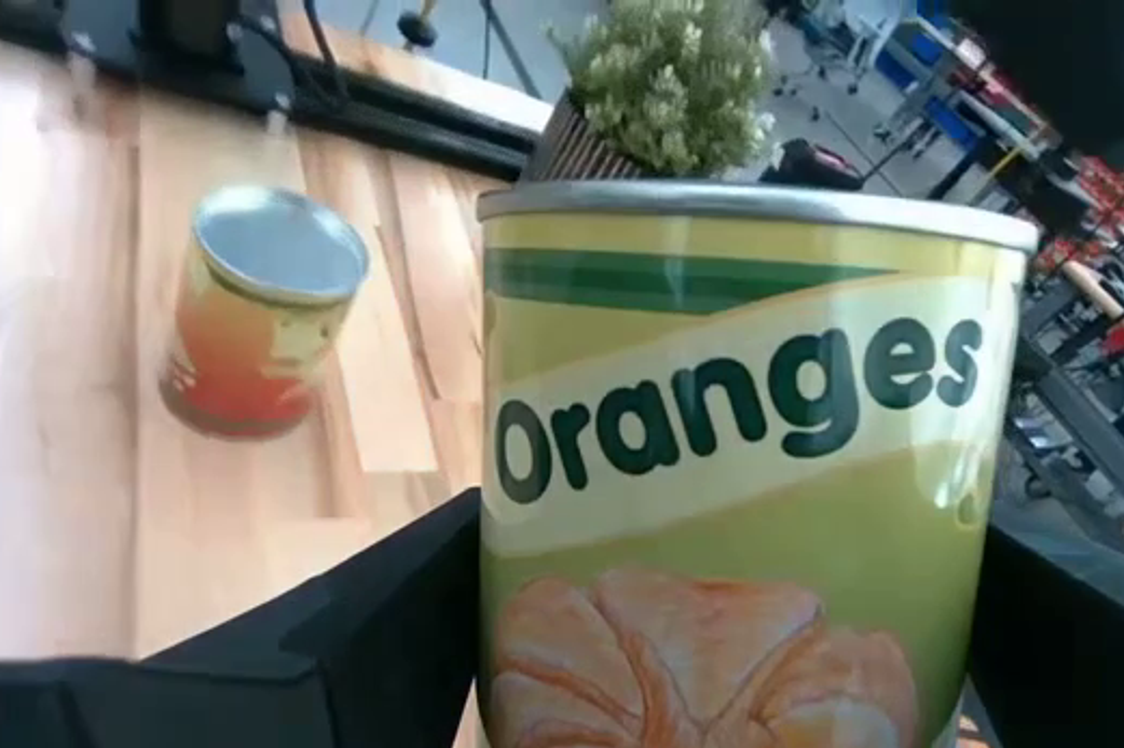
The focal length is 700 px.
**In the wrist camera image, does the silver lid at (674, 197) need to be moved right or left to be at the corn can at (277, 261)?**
left

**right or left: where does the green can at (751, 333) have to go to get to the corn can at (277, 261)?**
left

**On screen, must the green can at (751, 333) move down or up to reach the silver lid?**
up

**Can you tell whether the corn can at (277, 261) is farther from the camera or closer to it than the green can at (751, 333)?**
farther

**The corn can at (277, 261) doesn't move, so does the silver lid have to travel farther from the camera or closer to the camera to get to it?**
farther

